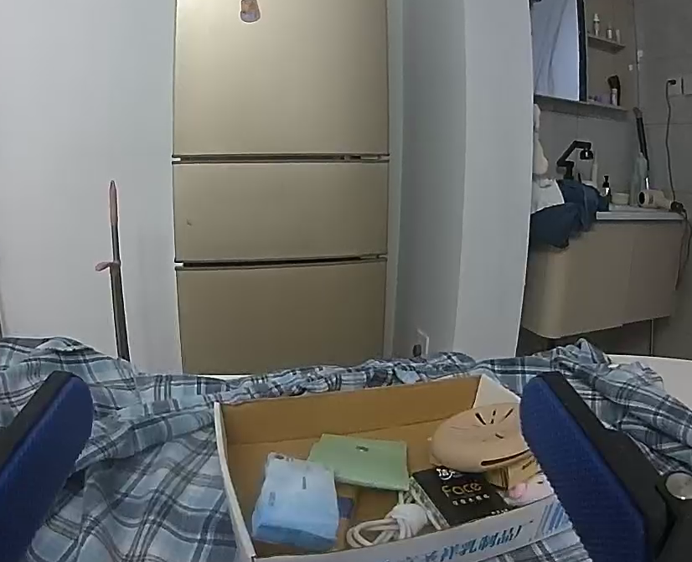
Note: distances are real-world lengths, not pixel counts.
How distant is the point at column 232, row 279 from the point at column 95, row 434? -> About 86.7cm.
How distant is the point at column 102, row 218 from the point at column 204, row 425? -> About 134.5cm.
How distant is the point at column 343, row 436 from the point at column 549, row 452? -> About 33.3cm.
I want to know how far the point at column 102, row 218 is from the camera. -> About 154.2cm.
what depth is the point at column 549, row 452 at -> About 10.2cm.
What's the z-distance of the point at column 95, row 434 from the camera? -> About 35.2cm.
